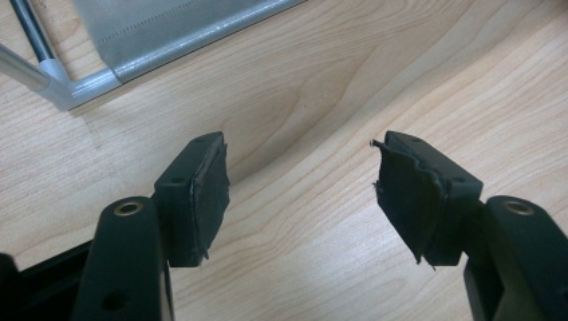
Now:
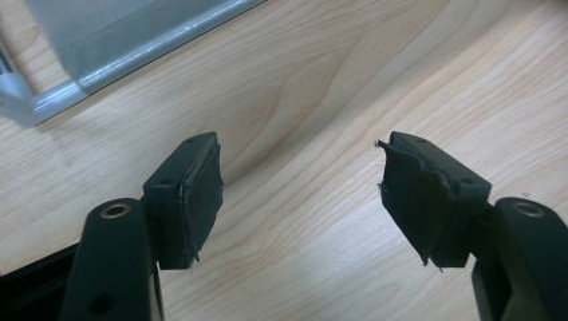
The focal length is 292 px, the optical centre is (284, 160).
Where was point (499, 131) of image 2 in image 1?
[503, 140]
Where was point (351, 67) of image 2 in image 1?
[367, 73]
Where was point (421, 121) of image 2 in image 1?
[430, 126]
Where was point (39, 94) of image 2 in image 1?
[77, 80]
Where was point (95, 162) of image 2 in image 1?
[123, 147]
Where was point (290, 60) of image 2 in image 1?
[310, 63]
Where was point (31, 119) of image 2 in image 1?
[68, 103]
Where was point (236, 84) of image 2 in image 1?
[259, 82]
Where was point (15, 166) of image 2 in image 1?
[48, 146]
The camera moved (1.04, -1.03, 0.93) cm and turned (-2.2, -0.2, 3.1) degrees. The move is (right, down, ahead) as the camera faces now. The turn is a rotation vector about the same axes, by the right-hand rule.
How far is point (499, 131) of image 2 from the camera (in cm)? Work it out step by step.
Match in image 1: (503, 140)
Lens distortion: small
Without the rotation = (503, 140) rotated by (2.2, 0.2, -3.1) degrees = (504, 117)
Shift in y = 117 - 131 = -14 px
Pixels from centre = 117 - 160 = -43 px
Depth = (focal length * move down - pixels from centre * move ahead) / shift = (292 * (-1.03) - (-43) * 0.93) / (-14) = (-300.76 - (-39.99)) / (-14) = -260.77 / (-14) = 18.6 cm
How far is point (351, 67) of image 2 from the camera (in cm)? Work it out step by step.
Match in image 1: (367, 73)
Lens distortion: small
Without the rotation = (367, 73) rotated by (2.2, 0.2, -3.1) degrees = (364, 56)
Shift in x = 364 - 351 = 13 px
Pixels from centre = 364 - 284 = 80 px
Depth = (focal length * move right - pixels from centre * move ahead) / shift = (292 * 1.04 - 80 * 0.93) / 13 = (303.68 - 74.4) / 13 = 229.28 / 13 = 17.6 cm
